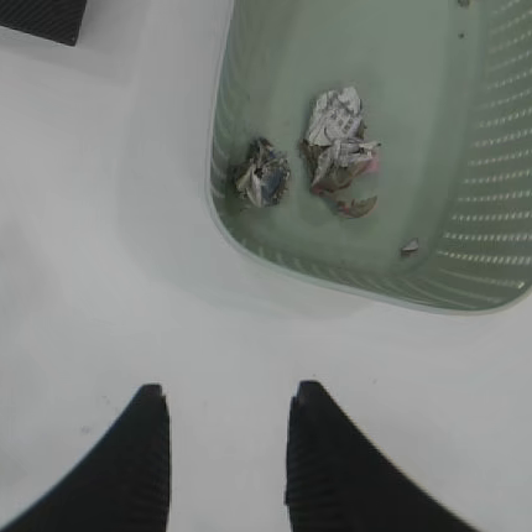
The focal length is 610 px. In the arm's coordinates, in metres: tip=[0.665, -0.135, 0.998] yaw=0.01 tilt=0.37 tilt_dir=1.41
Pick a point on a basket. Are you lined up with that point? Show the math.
Basket: at (501, 210)
Spot straight below the gripper: (194, 297)
Error right in the image ≈ 0.148 m
Error up in the image ≈ 0.045 m
Image right, in the arm's axes = (cos(yaw), sin(yaw)) = (cos(0.01), sin(0.01)) = (1.000, 0.010)
Image up, in the arm's axes = (-sin(yaw), cos(yaw)) = (-0.010, 1.000)
Move = error right · image right + error up · image up = 0.148 · (1.000, 0.010) + 0.045 · (-0.010, 1.000) = (0.148, 0.046) m
Target = tip + move = (0.665, -0.135) + (0.148, 0.046) = (0.813, -0.089) m
Distance to move = √(0.148² + 0.046²) = 0.155 m
Lined up (within 0.02 m)? 0.155 ≥ 0.02, so no
